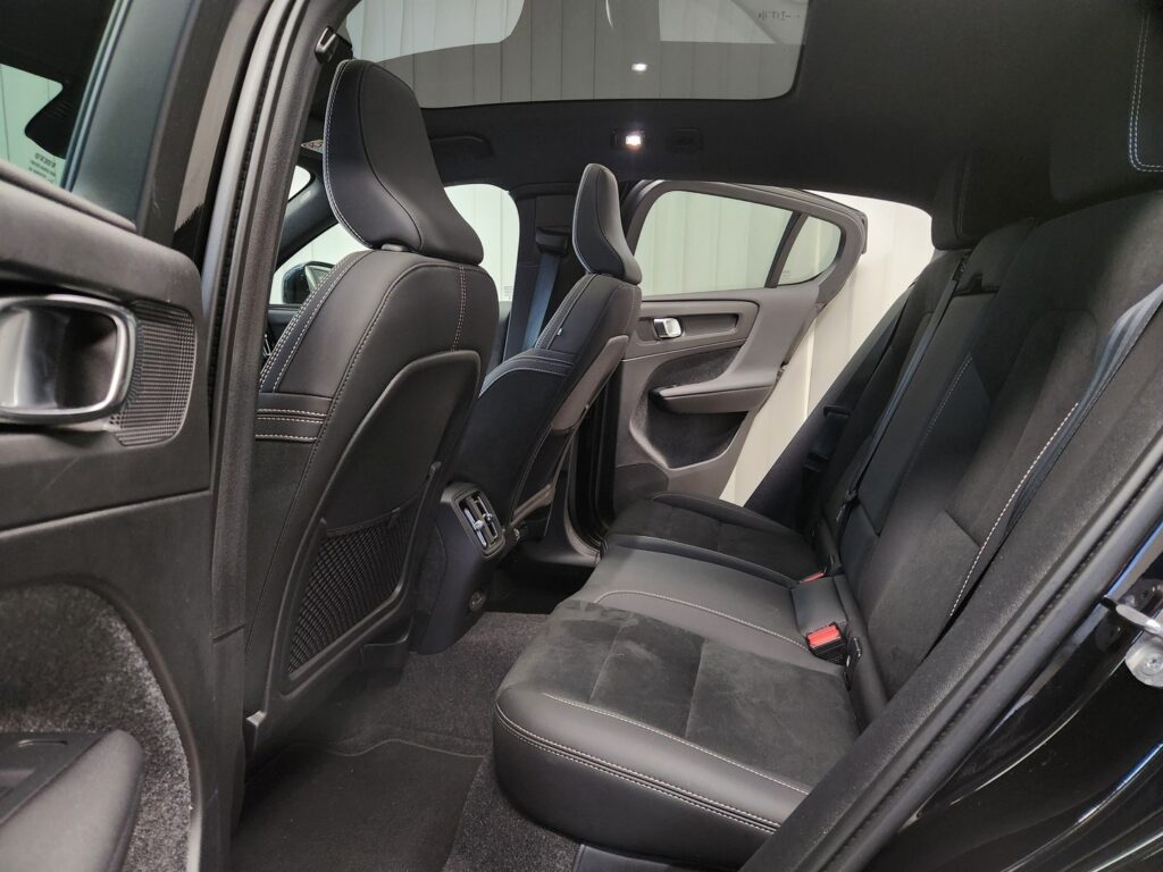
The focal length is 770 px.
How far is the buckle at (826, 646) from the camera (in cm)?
123.8
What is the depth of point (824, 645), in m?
1.213
